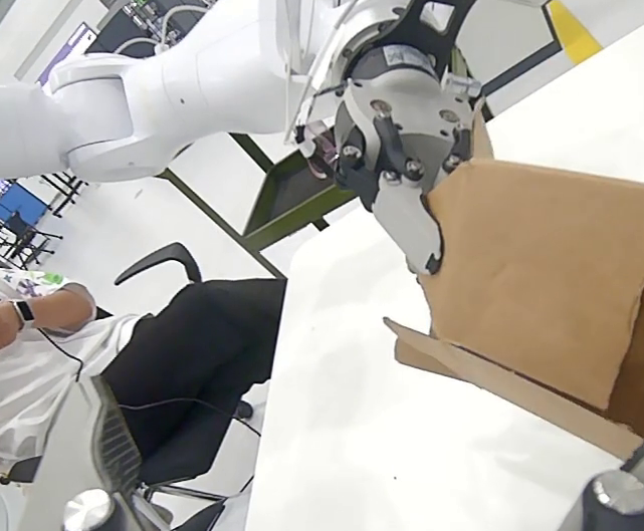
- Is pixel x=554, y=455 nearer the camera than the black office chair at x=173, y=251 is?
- yes
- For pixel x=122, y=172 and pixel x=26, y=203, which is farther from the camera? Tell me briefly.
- That's pixel x=26, y=203.
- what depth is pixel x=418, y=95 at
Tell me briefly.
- 0.278 m from the camera.
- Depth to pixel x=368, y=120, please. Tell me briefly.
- Close to 0.255 m.
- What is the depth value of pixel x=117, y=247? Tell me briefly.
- 3.771 m.
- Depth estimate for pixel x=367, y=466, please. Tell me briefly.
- Close to 0.407 m.
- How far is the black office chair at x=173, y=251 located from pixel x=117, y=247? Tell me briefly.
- roughly 2.958 m
